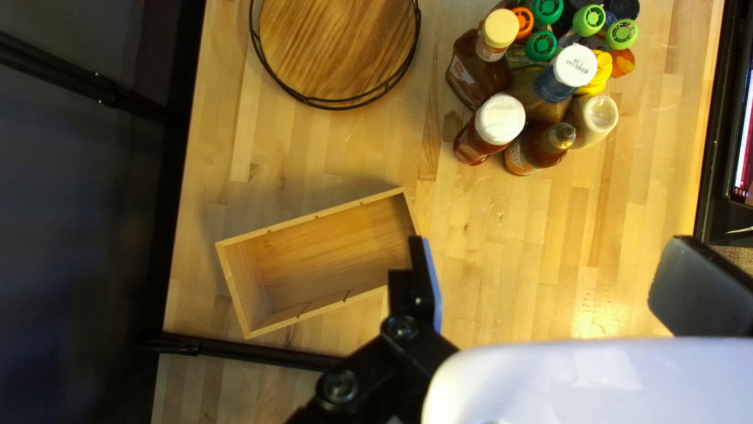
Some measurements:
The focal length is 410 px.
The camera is 618 millimetres above the work surface.
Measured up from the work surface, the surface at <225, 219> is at 0 millimetres.
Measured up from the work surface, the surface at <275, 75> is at 27 millimetres.
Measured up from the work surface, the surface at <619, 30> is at 146 millimetres.
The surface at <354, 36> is 24 millimetres above the work surface.
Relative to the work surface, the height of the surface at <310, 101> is 24 millimetres.
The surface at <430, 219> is 0 millimetres above the work surface.
